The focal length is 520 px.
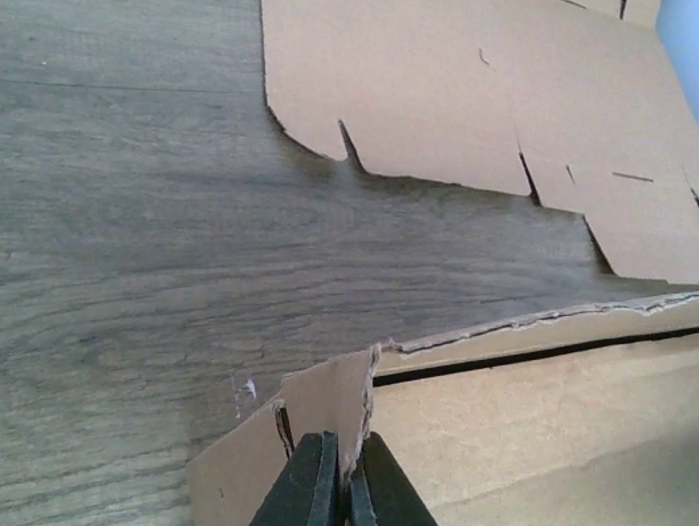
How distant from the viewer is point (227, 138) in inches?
14.52

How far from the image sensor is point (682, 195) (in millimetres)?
571

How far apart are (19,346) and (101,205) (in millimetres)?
94

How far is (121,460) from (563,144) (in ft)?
1.558

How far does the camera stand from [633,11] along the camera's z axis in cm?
69.3

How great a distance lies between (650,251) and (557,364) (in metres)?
0.411

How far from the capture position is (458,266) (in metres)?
0.405

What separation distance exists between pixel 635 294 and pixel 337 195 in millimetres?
294

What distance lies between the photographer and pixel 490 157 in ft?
1.528

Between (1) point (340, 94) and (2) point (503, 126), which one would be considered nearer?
(1) point (340, 94)

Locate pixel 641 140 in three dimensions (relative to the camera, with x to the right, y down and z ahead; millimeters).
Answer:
(326, -137, 586)

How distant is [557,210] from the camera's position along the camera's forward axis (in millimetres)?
479

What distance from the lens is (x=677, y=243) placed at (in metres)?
0.526

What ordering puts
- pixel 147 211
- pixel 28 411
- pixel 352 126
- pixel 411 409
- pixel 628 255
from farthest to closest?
pixel 628 255, pixel 352 126, pixel 147 211, pixel 28 411, pixel 411 409

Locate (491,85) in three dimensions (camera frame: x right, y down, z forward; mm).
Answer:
(139, -173, 514)

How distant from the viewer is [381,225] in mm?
391

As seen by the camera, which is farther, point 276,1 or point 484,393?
point 276,1

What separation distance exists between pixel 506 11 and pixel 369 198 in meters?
0.335

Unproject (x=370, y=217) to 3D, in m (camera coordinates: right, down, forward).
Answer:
(0.016, -0.034, 0.390)

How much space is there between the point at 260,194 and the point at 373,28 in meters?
0.222

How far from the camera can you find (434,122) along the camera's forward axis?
1.500 ft

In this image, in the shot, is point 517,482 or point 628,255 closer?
point 517,482

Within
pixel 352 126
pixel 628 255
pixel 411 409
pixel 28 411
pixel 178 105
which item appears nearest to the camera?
pixel 411 409
